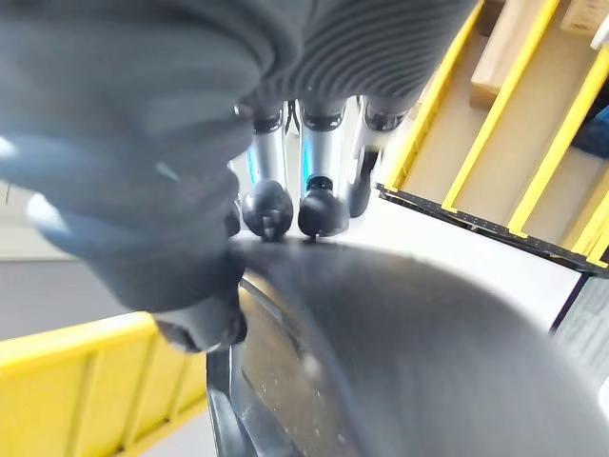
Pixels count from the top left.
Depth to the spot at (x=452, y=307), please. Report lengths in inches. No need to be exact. 2 in.
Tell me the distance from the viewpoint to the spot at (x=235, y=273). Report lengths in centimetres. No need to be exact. 8 cm.
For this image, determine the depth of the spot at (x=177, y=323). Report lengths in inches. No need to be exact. 3 in.
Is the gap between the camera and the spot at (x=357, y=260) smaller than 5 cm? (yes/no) No.
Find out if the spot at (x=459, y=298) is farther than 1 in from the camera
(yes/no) Yes.
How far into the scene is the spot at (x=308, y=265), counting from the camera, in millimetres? 80 mm.
